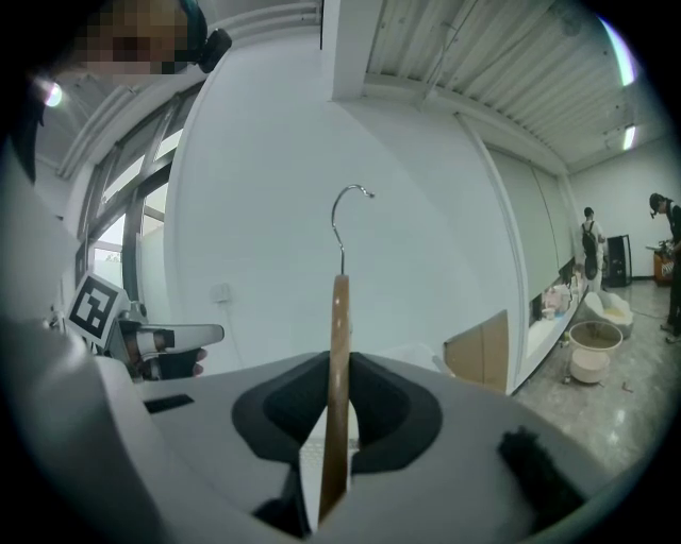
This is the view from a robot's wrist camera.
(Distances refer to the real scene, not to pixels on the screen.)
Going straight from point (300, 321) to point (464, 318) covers 92.1 cm.
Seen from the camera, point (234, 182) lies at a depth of 70.5 cm.
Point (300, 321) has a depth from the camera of 70.5 cm.
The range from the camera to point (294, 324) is 70.2 cm.
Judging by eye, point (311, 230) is 73.2 cm from the camera.
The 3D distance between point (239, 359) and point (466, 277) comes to 131.9 cm.
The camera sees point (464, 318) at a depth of 79.7 cm.
